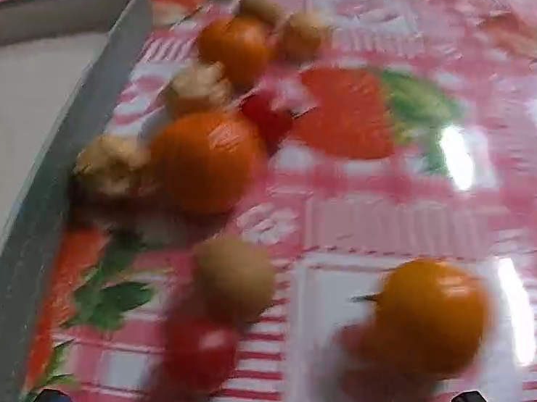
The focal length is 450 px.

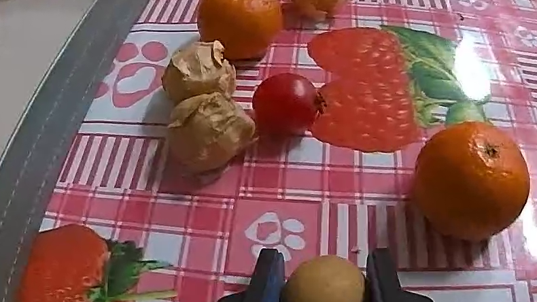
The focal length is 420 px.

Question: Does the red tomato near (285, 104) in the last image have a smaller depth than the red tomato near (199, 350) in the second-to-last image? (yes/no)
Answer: no

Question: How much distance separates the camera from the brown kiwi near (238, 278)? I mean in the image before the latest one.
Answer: 123 mm

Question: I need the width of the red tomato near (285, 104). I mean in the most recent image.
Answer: 25 mm

